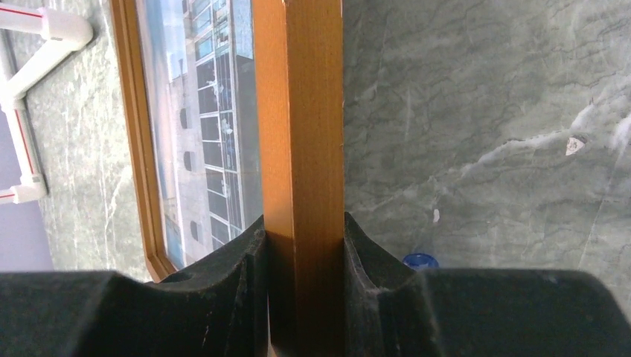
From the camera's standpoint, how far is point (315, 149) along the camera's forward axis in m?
0.096

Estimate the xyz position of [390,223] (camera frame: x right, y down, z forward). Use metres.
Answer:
(0.044, 0.030, 0.206)

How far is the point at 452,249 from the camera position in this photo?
185 mm

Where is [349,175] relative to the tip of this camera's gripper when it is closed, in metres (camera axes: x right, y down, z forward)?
(0.024, -0.020, 0.068)

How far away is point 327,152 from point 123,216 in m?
0.443

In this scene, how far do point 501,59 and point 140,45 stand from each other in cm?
29.0

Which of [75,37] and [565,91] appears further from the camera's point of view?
[75,37]

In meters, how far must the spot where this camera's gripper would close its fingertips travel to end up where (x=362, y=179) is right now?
0.073

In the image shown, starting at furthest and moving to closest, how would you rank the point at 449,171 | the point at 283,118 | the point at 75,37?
the point at 75,37, the point at 449,171, the point at 283,118

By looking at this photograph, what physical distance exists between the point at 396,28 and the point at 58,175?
654 millimetres

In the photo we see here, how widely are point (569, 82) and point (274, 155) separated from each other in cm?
13.8

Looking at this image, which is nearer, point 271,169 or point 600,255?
point 271,169

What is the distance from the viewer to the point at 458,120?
17.2 cm

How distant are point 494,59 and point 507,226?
0.085 m

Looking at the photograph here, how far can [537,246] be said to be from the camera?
160 millimetres

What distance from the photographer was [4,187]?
0.668 meters

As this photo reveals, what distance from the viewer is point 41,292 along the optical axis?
0.033 m

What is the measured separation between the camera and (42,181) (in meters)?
0.620

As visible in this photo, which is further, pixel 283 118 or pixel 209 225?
pixel 209 225

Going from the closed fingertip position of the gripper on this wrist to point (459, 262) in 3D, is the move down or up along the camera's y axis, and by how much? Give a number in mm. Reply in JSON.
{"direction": "down", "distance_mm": 31}

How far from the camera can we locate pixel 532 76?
15.0 cm

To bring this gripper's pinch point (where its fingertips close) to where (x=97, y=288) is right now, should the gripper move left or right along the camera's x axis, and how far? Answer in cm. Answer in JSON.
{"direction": "left", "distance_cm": 1.7}

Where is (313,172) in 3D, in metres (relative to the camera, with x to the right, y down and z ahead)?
(-0.002, -0.001, 0.096)

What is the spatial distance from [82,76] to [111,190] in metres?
0.162

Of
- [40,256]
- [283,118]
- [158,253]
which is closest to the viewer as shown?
[283,118]

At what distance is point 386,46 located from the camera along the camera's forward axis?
0.187 m

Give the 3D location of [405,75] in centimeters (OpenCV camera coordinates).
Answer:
(4.8, -5.8, 18.4)
